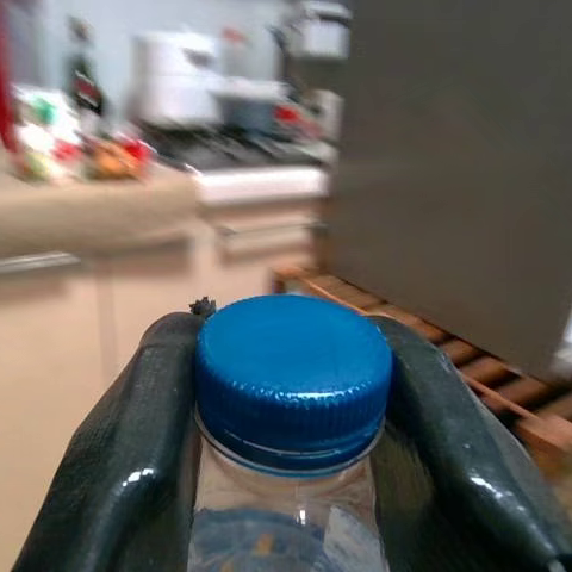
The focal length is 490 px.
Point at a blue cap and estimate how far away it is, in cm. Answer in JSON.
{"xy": [296, 368], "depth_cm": 6.8}
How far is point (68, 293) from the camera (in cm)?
63.1
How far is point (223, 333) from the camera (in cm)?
7.7
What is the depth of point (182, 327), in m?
0.08
